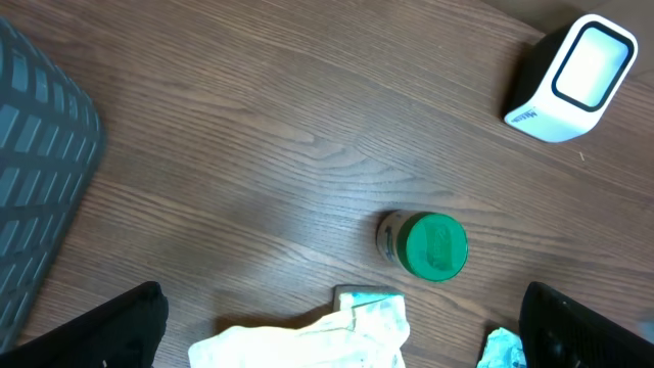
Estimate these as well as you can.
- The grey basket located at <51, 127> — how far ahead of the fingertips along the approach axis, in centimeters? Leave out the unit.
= 14.6
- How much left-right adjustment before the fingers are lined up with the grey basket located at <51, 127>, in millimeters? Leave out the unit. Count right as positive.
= -187
